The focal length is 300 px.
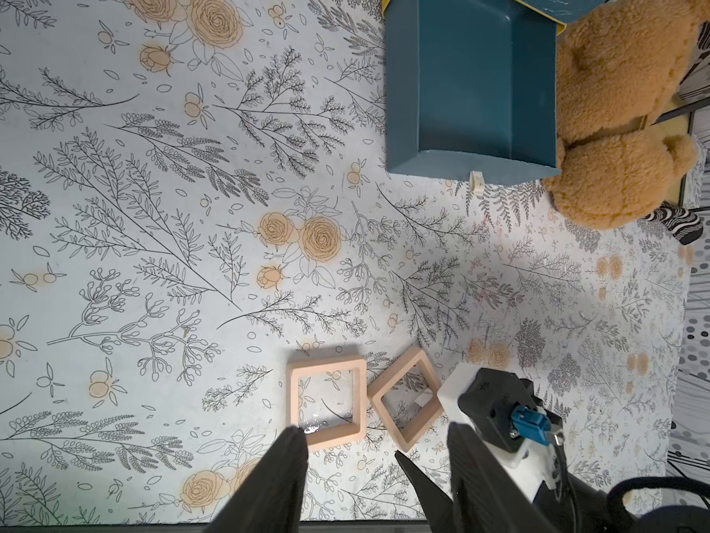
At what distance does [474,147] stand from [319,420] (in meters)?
0.33

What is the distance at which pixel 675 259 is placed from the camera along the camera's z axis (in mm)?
544

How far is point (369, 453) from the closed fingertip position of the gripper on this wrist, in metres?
0.24

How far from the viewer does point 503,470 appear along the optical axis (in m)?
0.07

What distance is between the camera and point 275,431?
0.871 ft

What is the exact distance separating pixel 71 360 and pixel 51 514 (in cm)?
9.6

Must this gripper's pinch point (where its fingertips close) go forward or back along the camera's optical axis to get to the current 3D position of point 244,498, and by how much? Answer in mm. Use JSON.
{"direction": "back", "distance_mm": 25}

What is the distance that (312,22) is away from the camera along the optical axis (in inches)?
11.04

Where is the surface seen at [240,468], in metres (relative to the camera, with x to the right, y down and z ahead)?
(-0.095, 0.158, 0.254)

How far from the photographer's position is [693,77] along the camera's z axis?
0.53 m

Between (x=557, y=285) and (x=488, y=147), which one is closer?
(x=488, y=147)

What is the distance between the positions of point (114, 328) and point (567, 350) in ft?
1.72

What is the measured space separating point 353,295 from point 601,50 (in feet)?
1.23

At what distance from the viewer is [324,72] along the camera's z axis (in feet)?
0.93

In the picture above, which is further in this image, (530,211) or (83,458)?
(530,211)

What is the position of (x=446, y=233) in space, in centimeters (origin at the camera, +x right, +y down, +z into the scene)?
(10.6, -3.5, 33.6)

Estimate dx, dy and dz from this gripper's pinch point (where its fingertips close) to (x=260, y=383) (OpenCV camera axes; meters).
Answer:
(-0.086, 0.044, 0.166)

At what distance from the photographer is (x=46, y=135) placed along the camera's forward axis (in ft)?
0.70

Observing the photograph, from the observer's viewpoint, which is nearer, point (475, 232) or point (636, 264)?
point (475, 232)

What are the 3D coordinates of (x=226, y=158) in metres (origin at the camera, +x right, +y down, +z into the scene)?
(-0.105, -0.083, 0.253)

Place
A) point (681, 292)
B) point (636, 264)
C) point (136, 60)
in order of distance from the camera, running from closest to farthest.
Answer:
1. point (136, 60)
2. point (636, 264)
3. point (681, 292)

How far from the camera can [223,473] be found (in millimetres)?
250

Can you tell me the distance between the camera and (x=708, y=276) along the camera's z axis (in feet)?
1.97

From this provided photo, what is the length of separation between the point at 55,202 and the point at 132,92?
9.0 centimetres

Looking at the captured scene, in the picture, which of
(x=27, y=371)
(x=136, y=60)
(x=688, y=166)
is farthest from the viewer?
(x=688, y=166)

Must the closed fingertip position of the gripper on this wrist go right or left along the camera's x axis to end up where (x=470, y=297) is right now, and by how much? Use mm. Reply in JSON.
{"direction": "right", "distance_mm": 133}

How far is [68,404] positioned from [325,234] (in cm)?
21.6
